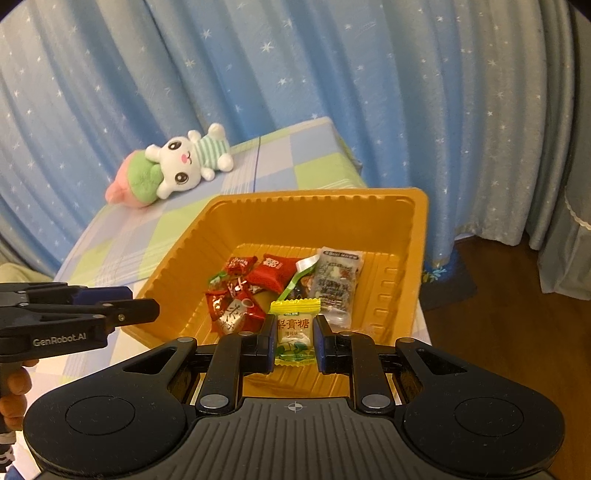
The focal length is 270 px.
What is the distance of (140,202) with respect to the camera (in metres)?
0.567

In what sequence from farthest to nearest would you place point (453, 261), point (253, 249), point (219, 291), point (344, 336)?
1. point (453, 261)
2. point (253, 249)
3. point (219, 291)
4. point (344, 336)

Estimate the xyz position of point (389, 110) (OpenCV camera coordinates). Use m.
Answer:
(0.286, -0.434, 0.711)

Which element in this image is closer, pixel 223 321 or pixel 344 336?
pixel 344 336

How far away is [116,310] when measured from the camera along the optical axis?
0.161m

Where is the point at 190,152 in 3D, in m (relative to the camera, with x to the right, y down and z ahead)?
(-0.215, -0.218, 0.531)

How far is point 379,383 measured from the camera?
2.53 inches

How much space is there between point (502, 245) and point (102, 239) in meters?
1.534

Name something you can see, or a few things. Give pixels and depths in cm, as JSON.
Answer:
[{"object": "yellow candy", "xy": [295, 330], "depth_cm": 13.6}]

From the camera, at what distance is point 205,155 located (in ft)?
1.789

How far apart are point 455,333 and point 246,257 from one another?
90.7 centimetres

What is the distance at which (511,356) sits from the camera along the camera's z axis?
0.729 metres

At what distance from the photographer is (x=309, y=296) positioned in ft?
0.815

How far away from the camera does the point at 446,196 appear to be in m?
0.804

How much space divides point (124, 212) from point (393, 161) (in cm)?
83.7

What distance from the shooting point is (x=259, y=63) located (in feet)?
1.889

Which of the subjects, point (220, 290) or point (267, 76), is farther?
point (267, 76)

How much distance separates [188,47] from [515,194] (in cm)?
122.8
